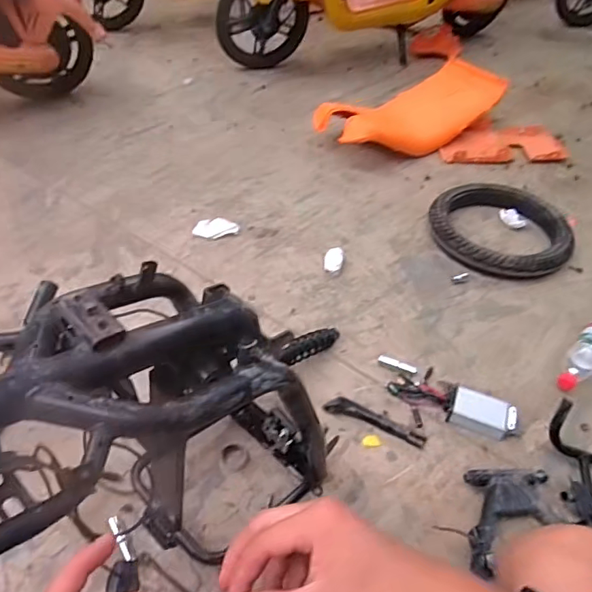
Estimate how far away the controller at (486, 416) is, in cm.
99.2
